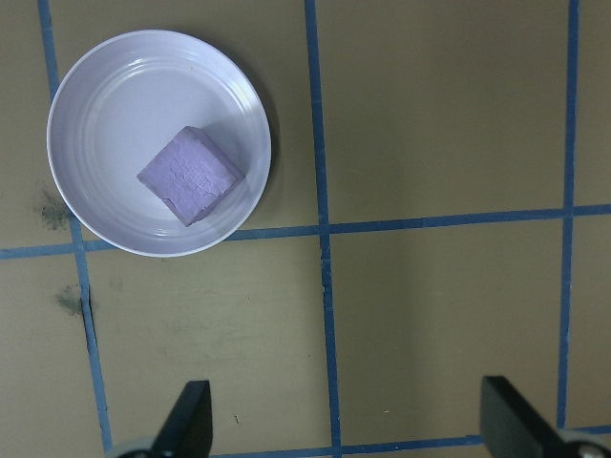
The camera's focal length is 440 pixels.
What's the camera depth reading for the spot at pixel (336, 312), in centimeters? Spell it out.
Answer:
forty-four centimetres
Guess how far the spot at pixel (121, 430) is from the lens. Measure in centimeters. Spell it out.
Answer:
forty-six centimetres
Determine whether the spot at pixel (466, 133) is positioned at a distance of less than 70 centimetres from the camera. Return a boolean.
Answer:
true
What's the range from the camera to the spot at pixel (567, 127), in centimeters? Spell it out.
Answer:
forty-two centimetres
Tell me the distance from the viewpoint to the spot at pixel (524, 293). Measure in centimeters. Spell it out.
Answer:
forty-four centimetres
